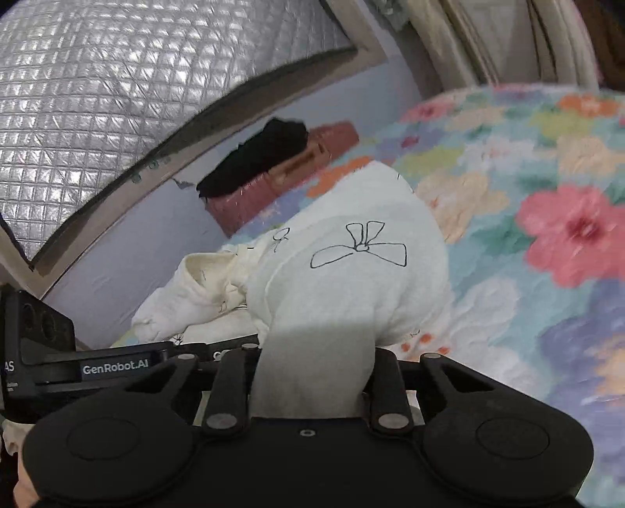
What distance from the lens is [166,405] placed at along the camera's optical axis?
2.29 inches

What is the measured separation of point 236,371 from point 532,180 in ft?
1.241

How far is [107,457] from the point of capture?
37 mm

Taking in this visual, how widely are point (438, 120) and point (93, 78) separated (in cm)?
98.5

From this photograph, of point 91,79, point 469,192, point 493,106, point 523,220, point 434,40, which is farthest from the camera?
point 434,40

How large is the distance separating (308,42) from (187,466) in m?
1.097

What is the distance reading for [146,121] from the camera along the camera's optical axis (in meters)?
0.689

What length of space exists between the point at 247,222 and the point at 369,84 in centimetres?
89.2

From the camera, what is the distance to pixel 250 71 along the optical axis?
0.703m

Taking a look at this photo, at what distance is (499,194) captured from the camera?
0.918ft

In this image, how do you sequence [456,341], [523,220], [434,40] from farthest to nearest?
[434,40], [523,220], [456,341]

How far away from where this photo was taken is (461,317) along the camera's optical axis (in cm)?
20.1

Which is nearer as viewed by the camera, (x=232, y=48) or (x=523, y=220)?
(x=523, y=220)

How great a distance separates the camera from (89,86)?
22.17 inches

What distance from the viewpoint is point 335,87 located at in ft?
3.151

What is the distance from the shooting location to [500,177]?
301 millimetres

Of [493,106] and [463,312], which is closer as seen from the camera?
[463,312]

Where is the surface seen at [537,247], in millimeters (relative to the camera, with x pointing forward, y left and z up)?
(202, -209, 22)

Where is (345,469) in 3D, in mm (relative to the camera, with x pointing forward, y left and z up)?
(44, -7, -36)

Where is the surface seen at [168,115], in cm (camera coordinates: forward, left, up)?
(70.2, 40.6, 46.1)

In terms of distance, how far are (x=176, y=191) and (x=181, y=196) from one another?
0.076 feet

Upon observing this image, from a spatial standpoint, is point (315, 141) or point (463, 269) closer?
point (463, 269)

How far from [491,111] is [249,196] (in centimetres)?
58.5
